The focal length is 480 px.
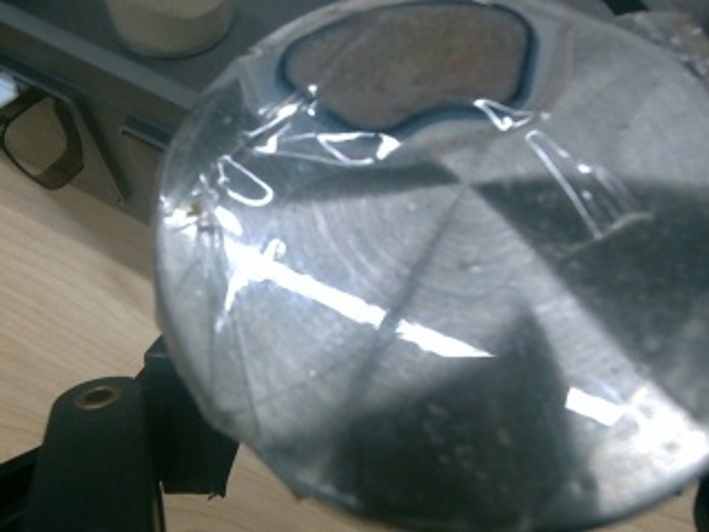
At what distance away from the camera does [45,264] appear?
298mm

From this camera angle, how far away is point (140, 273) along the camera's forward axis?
0.300m

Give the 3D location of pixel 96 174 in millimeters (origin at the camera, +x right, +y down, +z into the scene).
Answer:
(-137, -49, 257)

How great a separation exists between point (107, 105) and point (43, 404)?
170 mm

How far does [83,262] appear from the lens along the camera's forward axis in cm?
30.1

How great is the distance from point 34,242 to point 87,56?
0.165 meters

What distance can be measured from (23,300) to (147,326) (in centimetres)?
7.6

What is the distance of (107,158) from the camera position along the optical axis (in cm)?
23.1

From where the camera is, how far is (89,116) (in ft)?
0.693

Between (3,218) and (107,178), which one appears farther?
(3,218)

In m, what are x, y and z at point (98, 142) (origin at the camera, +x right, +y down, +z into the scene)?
(-0.117, -0.056, 0.222)

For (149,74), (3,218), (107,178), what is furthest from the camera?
(3,218)

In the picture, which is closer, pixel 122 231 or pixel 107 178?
pixel 107 178

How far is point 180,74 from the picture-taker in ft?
0.700

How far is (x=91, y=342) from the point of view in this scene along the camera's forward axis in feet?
0.918

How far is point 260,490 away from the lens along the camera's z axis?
0.833 ft
